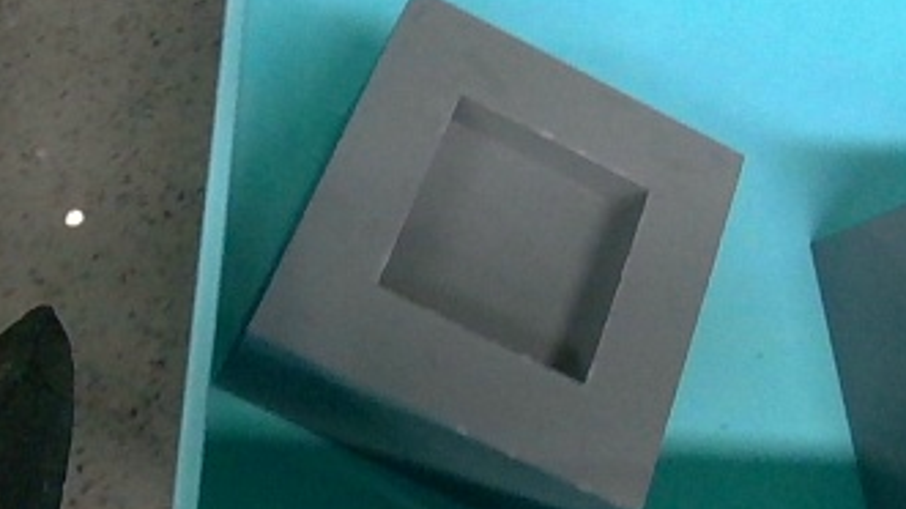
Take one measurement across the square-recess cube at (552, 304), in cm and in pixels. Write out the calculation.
Actual size: about 8.9 cm
Endpoints: (318, 185), (679, 369)
Apparent size = sqrt((679 - 318)^2 + (369 - 185)^2) = 405 px
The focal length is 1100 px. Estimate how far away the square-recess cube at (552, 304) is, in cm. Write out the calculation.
Distance = focal length * actual size / apparent size = 1100 * 8.9 / 405 = 24.2 cm
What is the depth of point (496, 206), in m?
0.249
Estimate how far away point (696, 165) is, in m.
0.259
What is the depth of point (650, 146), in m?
0.257
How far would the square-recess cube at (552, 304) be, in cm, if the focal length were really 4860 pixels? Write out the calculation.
Distance = focal length * actual size / apparent size = 4860 * 8.9 / 405 = 106.8 cm
